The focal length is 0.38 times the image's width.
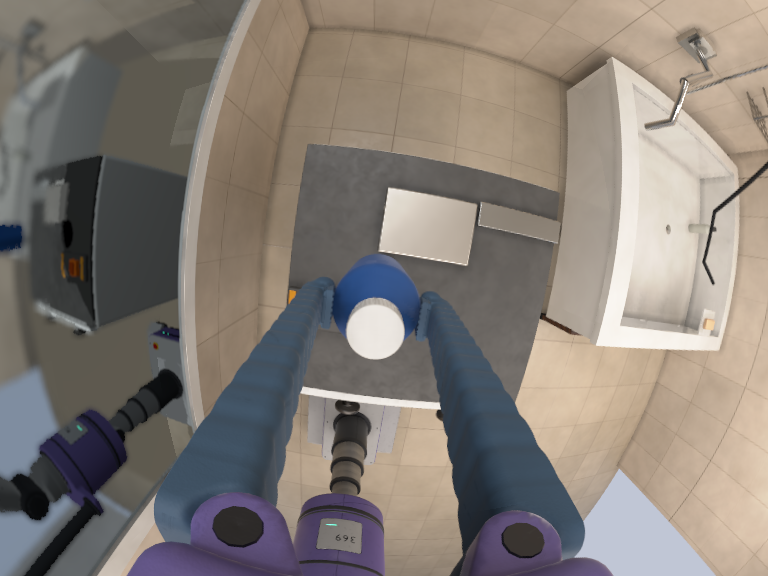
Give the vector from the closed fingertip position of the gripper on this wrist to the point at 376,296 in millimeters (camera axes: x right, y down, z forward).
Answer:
(3, -14, -66)

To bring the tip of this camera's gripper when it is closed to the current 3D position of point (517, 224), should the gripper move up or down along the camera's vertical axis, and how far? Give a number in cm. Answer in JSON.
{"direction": "up", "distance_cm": 16.5}

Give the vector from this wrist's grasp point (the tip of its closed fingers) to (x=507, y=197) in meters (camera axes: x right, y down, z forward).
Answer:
(0.291, -0.227, 0.306)

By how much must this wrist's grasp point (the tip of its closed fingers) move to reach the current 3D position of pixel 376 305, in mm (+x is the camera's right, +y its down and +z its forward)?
(3, -8, -99)

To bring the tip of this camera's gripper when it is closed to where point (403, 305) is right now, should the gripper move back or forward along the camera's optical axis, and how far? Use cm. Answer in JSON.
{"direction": "back", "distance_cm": 5.5}

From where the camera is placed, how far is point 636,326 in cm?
105.8

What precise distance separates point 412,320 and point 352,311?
66 mm

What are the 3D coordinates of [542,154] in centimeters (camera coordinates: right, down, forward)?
(92.0, -77.5, 141.1)

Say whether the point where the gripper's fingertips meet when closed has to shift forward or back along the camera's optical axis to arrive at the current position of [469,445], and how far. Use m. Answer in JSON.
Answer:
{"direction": "back", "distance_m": 0.217}

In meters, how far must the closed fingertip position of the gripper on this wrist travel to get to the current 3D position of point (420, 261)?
0.35

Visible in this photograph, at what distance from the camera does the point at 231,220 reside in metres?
1.06

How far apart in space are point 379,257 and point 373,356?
0.16m

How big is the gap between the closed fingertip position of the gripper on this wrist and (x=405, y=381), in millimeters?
427

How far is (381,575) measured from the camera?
530mm

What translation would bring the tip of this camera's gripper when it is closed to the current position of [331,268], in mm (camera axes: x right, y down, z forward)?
(-104, -63, 322)

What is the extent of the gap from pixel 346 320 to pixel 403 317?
49 millimetres

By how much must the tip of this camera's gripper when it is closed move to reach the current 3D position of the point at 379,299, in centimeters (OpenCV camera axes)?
(0.5, -1.2, -8.0)

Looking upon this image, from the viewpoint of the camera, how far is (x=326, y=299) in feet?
0.87

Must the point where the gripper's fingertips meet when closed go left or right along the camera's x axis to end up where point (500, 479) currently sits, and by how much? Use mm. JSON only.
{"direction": "right", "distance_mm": 39}

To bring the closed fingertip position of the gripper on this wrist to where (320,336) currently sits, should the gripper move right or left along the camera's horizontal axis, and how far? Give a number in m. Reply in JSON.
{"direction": "left", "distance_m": 0.135}
